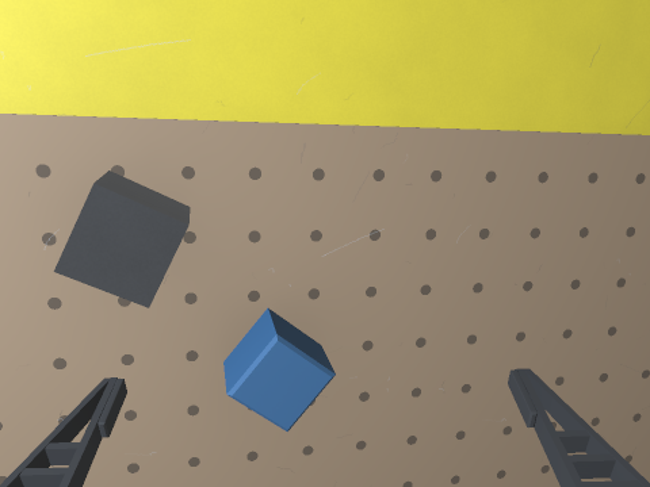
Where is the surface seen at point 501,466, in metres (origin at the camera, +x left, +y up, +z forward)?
(-0.081, -0.102, 0.252)

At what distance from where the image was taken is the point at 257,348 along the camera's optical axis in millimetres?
188

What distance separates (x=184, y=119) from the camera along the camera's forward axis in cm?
18.4

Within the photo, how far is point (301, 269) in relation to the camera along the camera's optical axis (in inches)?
8.11

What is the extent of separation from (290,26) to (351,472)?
18.0 cm

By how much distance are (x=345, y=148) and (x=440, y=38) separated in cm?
5.2

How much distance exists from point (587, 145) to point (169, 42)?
0.16 metres

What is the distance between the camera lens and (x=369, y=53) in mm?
193

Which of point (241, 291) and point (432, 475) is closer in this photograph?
point (241, 291)

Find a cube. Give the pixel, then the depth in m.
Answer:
[276,371], 0.185 m

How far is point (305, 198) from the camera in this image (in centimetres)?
19.9

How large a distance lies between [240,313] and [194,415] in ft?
0.15

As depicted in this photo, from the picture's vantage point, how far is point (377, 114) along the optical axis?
0.20m

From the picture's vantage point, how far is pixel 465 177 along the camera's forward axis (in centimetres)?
21.1

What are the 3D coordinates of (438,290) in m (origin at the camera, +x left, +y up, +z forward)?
(-0.046, -0.019, 0.221)

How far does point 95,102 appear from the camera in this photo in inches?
6.98
